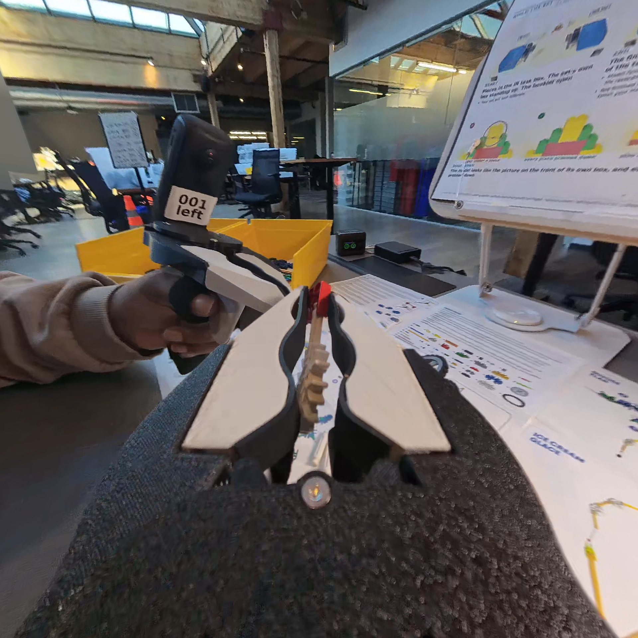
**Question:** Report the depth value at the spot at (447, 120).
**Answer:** about 3.75 m

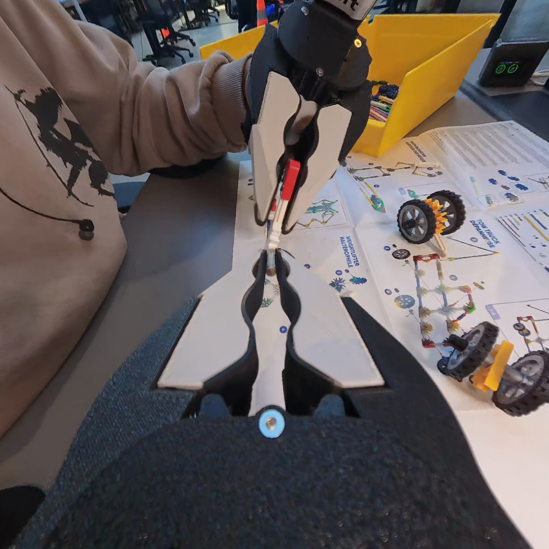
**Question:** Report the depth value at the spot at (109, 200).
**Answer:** about 0.28 m

